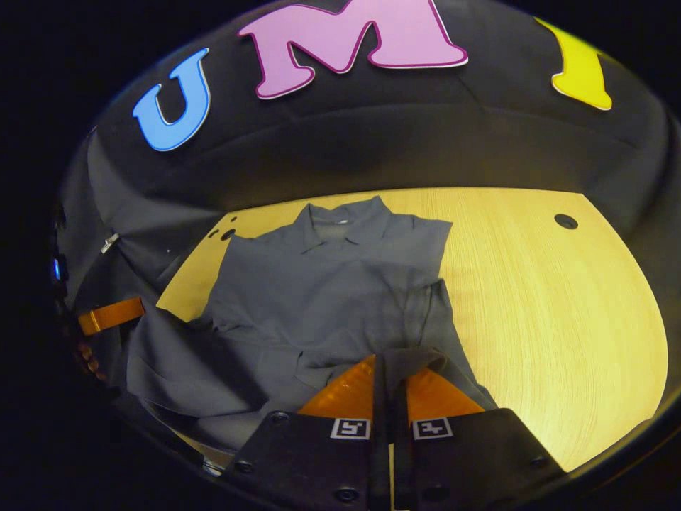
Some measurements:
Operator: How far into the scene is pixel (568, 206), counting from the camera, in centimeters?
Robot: Approximately 30.4 cm.
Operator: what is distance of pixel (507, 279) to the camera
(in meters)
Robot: Roughly 0.257 m from the viewpoint.
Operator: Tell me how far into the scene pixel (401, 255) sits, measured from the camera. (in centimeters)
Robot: It's roughly 34.1 cm from the lens.
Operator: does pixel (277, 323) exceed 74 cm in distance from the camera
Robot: No
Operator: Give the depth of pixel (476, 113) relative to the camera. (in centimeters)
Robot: Roughly 26.9 cm from the viewpoint.
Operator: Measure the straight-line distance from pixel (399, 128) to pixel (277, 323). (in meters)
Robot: Around 0.426 m.
